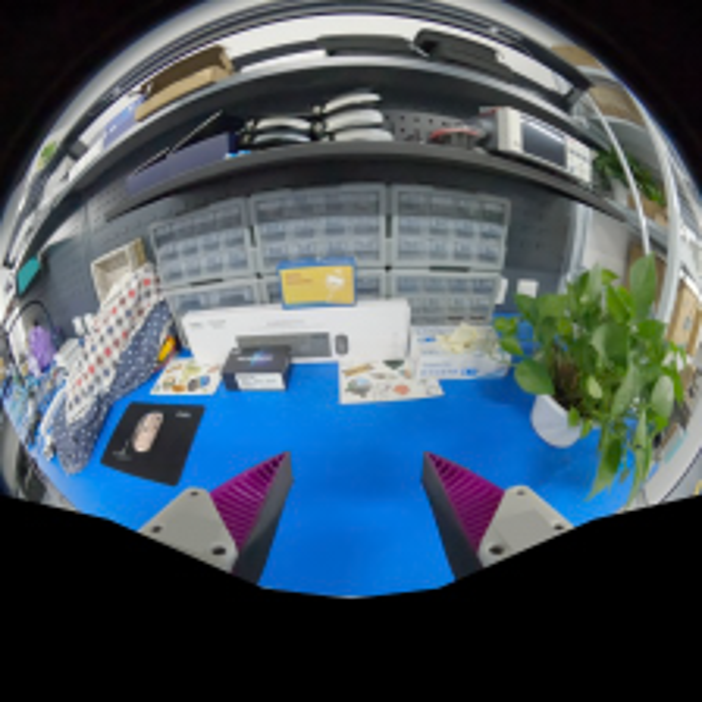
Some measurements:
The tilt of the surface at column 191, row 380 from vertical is 88 degrees.
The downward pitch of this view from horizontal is 35 degrees.
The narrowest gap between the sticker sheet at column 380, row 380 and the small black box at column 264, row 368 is 10.4cm.
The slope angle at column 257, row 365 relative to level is 5 degrees.
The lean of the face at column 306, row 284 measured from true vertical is 2 degrees.
